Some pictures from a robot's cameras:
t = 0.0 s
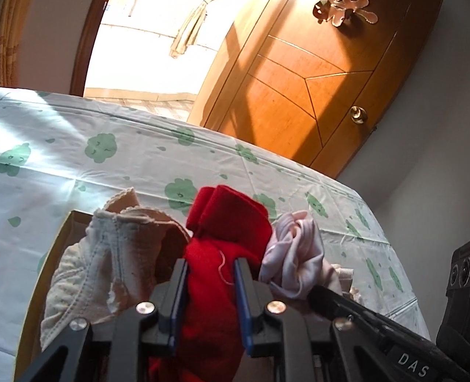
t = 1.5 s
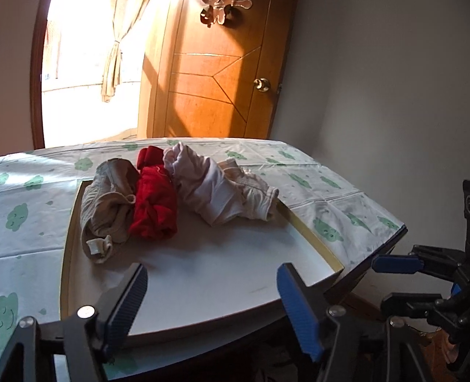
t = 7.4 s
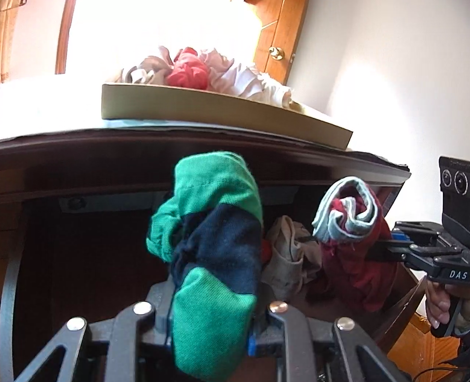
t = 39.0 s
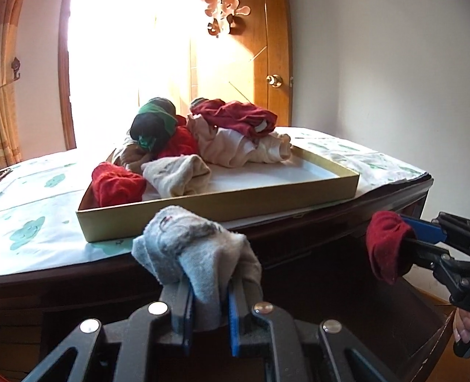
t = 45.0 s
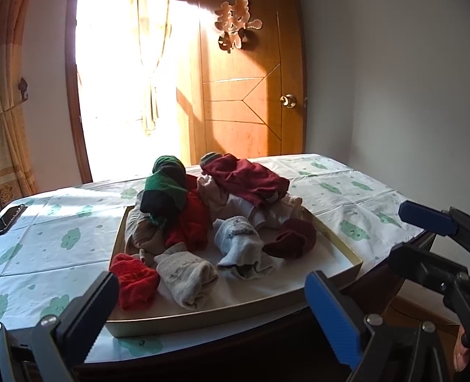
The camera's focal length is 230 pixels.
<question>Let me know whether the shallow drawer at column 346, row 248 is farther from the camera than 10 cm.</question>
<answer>yes</answer>
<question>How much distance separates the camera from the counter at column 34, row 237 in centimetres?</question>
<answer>30</answer>
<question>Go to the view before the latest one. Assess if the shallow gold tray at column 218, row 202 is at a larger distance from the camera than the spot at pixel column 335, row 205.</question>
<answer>no</answer>
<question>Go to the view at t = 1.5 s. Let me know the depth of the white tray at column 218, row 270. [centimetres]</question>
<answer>23</answer>
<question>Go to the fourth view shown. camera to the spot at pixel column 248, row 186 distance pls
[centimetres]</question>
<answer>27</answer>
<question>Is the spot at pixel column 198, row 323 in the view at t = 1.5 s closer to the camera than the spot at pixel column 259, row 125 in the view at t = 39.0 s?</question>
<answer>yes</answer>
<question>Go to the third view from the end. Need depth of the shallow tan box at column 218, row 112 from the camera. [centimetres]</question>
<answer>18</answer>
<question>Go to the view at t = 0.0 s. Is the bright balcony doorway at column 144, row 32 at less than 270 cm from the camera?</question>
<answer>yes</answer>
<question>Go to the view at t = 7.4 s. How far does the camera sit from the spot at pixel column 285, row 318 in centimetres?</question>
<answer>7</answer>
